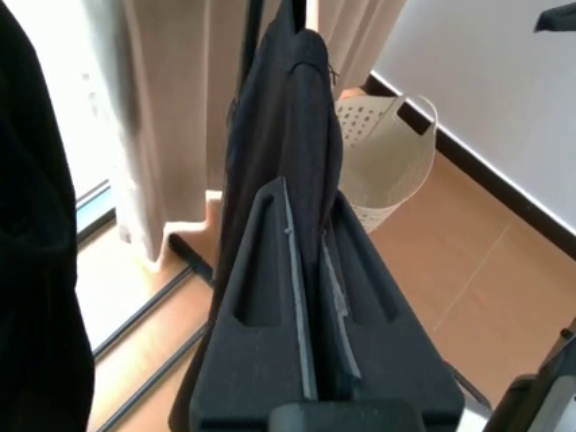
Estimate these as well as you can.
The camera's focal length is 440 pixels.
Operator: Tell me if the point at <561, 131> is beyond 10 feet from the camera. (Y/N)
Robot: N
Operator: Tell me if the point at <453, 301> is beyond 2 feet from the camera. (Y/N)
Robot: Y
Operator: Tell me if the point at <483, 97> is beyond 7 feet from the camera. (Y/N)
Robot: N
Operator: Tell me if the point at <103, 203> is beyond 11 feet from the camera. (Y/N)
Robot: N
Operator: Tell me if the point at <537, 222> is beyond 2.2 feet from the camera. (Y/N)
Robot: Y
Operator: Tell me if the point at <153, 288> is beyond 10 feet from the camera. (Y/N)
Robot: N
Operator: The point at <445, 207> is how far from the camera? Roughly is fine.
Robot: about 5 feet
